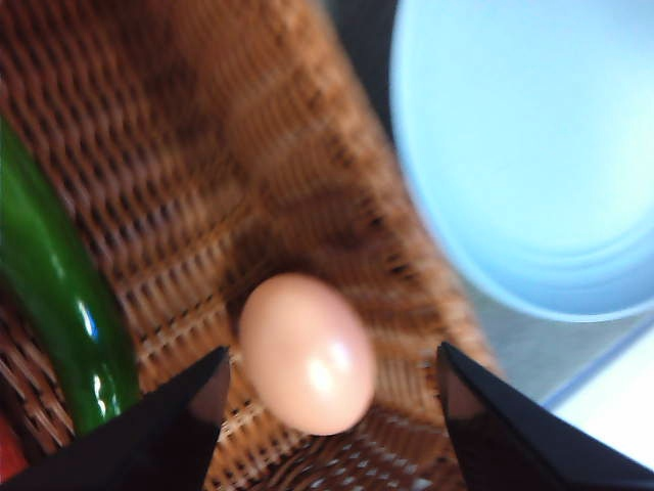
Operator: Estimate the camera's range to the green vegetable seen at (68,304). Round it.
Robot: Roughly 14 centimeters.
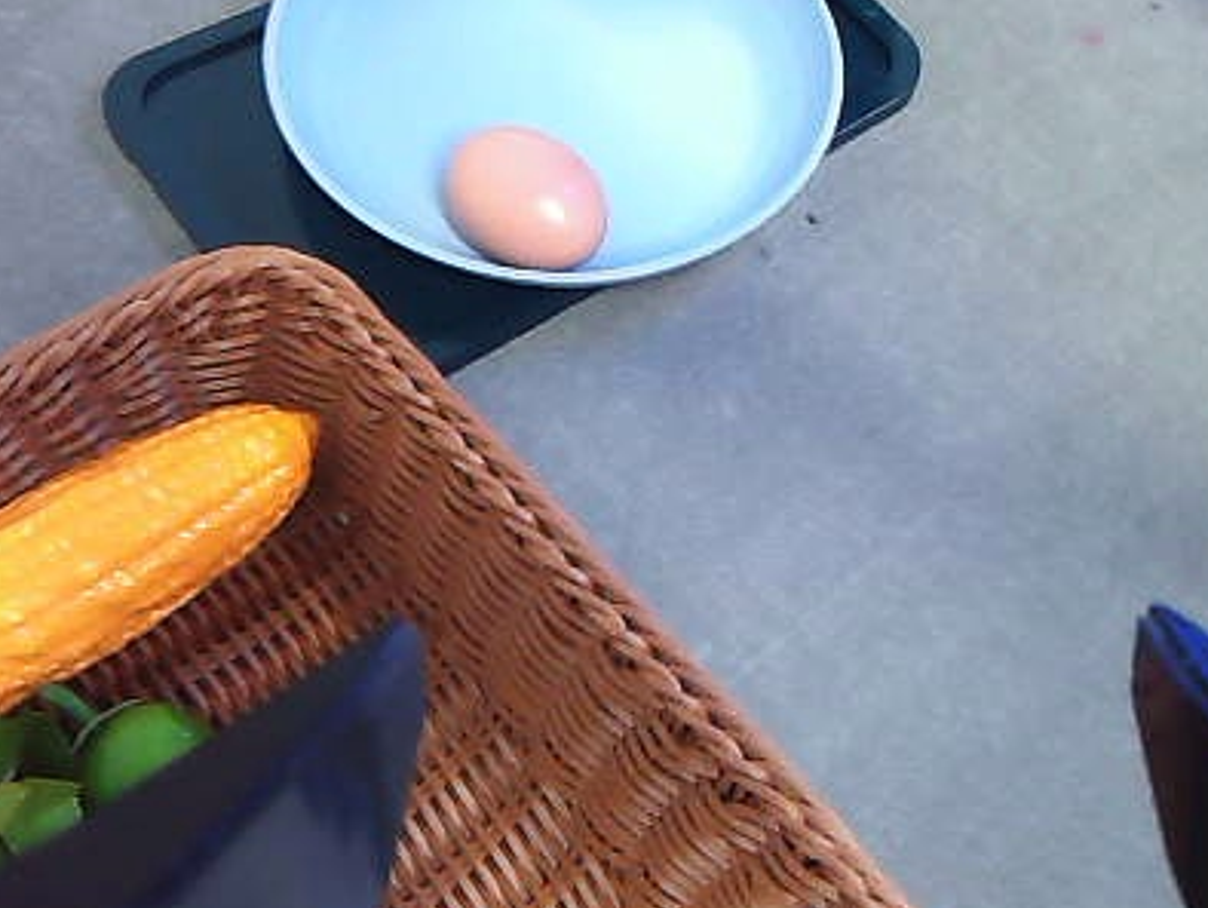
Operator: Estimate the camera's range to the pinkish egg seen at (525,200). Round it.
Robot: Roughly 45 centimeters.
